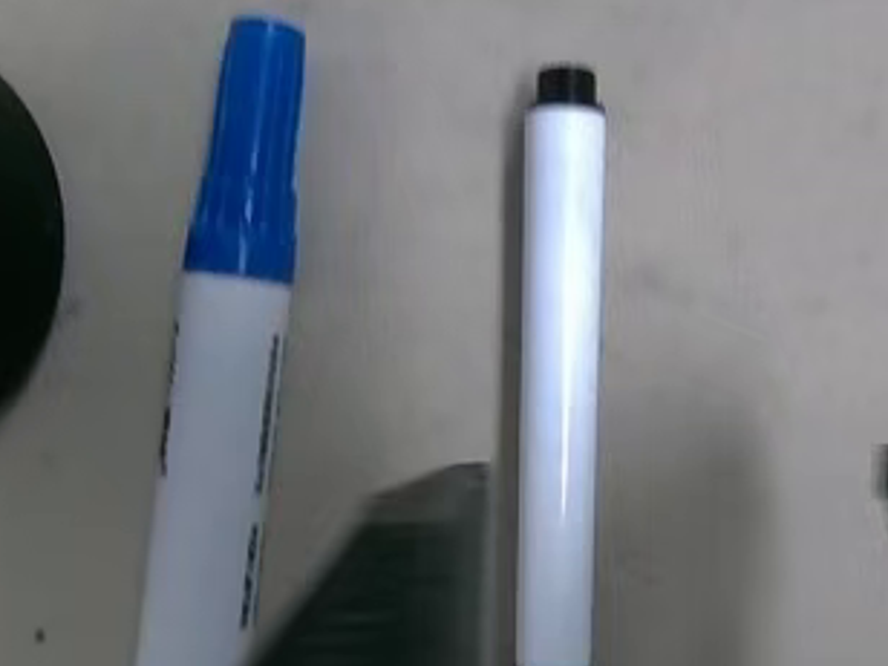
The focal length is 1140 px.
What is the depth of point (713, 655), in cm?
13.1
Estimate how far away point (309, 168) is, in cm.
14.0
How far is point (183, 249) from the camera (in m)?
0.14
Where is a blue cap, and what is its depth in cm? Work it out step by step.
Position in the image: (249, 151)
Opposite edges: (238, 274), (274, 18)
Size in the image = √((274 - 238)² + (274 - 18)²) = 259 px
Physical size ≈ 2.9 cm
Distance from the camera = focal length × physical size / size in the image = 1140 × 2.9 / 259 = 12.8 cm
